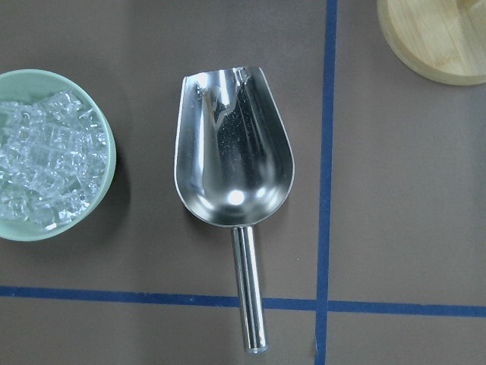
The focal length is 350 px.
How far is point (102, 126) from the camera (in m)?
0.29
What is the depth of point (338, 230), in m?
0.32
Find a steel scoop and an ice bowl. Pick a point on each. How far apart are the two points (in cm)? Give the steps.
Steel scoop: at (234, 159), depth ~ 29.6 cm
Ice bowl: at (112, 151), depth ~ 28.0 cm
Gap across the image ~ 9.7 cm
Depth gap = 29.6 - 28.0 = 1.6 cm
Straight-line distance = sqrt(gap across the image**2 + depth gap**2) = sqrt(9.7**2 + 1.6**2) = 9.8 cm
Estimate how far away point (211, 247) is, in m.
0.32
